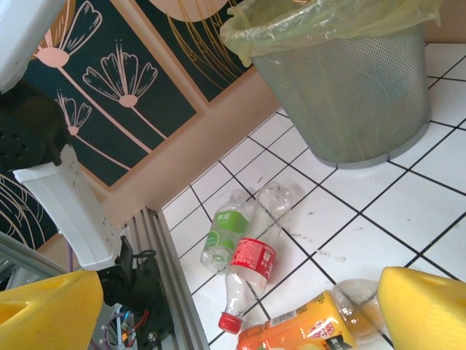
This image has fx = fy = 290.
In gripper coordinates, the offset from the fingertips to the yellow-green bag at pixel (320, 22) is 9 centimeters to the right, 9 centimeters up and 28 centimeters forward.
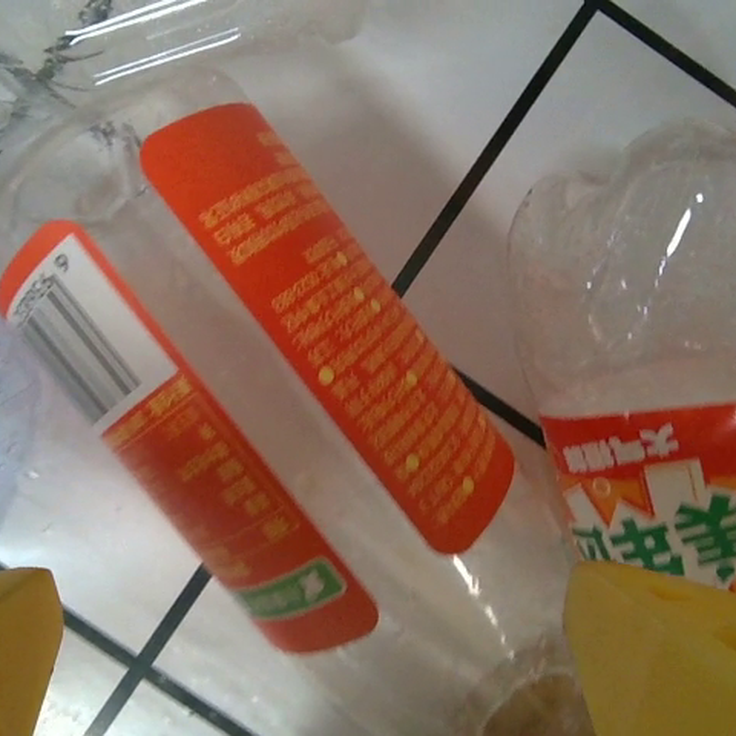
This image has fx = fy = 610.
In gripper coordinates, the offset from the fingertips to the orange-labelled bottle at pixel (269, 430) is 1 centimeter to the left, 3 centimeters up and 1 centimeter forward.
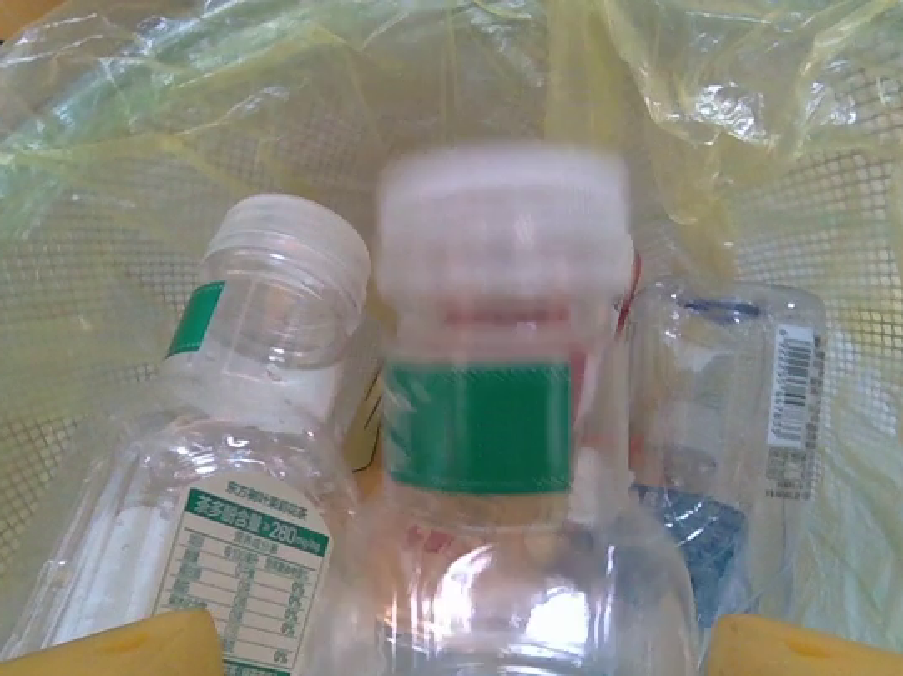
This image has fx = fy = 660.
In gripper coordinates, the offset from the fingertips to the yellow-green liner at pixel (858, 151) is 8 centimeters to the right, 6 centimeters up and 7 centimeters forward.
